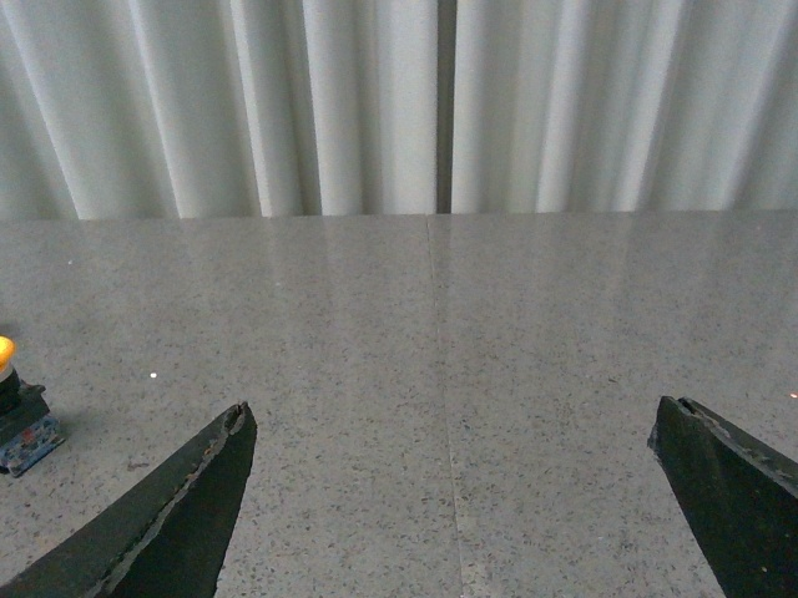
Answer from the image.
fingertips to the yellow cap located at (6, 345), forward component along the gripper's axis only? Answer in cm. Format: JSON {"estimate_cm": 15}
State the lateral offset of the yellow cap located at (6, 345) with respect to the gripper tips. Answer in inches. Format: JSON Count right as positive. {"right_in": -9}
